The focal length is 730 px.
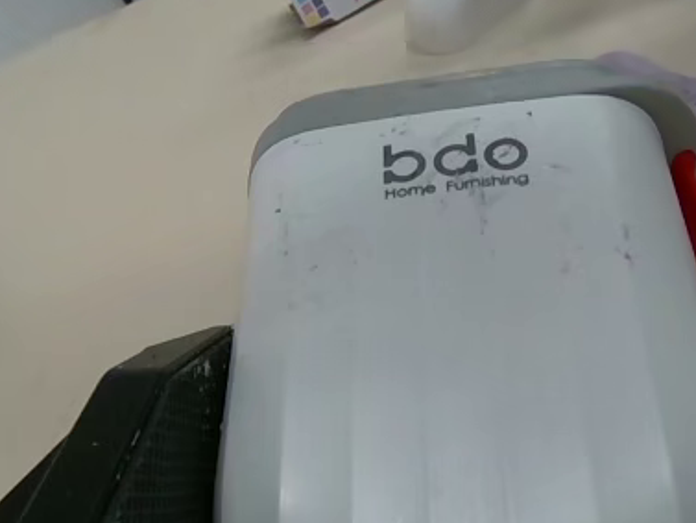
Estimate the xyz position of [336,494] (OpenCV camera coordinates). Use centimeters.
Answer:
(-0.1, 2.3, 7.0)

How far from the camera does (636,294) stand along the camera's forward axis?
0.077 m

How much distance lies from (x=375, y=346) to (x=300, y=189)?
28 millimetres

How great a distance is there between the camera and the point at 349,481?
0.233 feet

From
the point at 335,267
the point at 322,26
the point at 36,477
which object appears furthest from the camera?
the point at 322,26

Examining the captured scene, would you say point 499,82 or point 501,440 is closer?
point 501,440

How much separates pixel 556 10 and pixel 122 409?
1.070 ft

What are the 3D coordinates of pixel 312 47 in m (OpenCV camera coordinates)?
(-0.020, -0.126, 0.438)

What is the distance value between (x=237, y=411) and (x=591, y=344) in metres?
0.040

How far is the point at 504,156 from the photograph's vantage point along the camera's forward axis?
0.303 feet

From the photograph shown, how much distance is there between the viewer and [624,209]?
0.085 metres

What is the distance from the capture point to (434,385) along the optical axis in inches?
2.99

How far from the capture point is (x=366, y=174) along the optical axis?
9.7 centimetres

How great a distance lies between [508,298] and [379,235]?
19mm

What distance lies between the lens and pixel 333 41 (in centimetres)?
43.0

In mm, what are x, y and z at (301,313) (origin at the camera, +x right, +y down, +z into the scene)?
(-5, 6, 86)

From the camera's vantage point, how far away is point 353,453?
0.239ft

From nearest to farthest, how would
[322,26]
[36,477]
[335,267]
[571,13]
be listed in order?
[36,477] → [335,267] → [571,13] → [322,26]

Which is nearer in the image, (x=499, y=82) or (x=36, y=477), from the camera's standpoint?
(x=36, y=477)

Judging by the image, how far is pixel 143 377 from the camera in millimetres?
79
